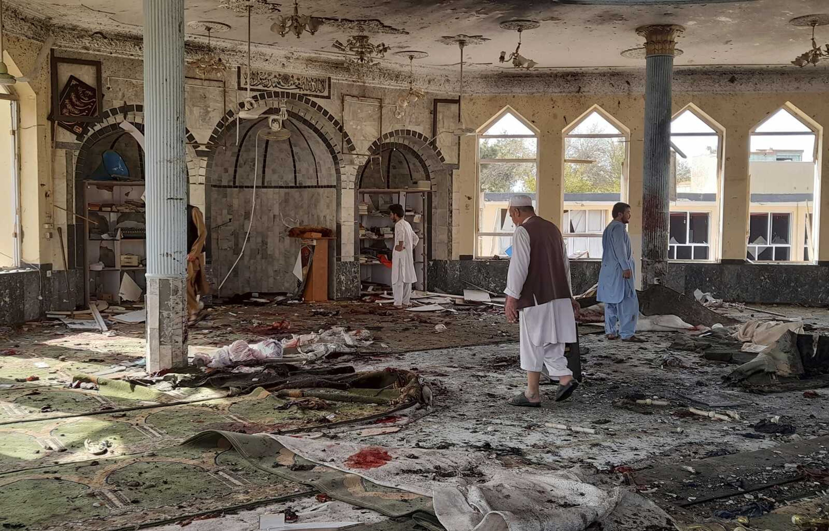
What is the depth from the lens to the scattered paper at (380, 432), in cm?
492.2
